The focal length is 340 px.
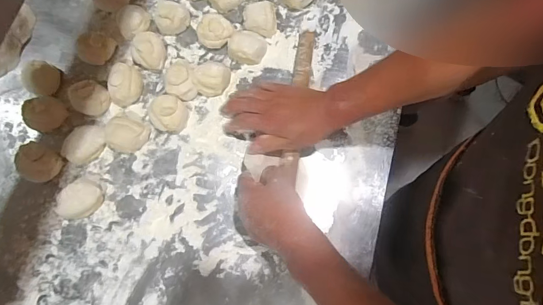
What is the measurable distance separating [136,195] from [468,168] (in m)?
0.410

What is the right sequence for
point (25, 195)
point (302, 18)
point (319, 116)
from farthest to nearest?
point (302, 18), point (25, 195), point (319, 116)

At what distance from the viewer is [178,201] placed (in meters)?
0.481

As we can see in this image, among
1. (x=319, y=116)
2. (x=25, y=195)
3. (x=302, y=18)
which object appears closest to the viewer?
(x=319, y=116)

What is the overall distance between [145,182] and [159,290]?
14.4cm

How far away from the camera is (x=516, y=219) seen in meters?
0.243

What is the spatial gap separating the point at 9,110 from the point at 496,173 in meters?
0.610

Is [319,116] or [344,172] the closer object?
[319,116]

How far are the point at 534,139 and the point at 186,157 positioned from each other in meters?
0.401

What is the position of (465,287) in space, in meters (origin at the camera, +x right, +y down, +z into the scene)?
(0.170, 0.118, 0.302)

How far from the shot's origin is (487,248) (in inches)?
10.63

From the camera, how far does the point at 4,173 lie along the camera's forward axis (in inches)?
18.61

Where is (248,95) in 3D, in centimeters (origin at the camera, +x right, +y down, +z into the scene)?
(-3.3, -8.1, 48.2)

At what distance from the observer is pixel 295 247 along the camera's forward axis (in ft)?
1.159

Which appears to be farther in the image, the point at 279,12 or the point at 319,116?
the point at 279,12

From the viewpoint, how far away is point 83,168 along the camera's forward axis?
481 mm

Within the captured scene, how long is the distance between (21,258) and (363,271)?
1.469 feet

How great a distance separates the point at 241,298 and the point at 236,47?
13.81 inches

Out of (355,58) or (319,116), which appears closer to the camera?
(319,116)

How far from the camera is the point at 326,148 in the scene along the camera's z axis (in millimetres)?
503

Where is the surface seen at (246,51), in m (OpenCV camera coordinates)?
(-0.038, -0.153, 0.509)

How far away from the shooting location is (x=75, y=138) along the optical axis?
46.6 centimetres

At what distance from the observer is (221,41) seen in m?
0.524
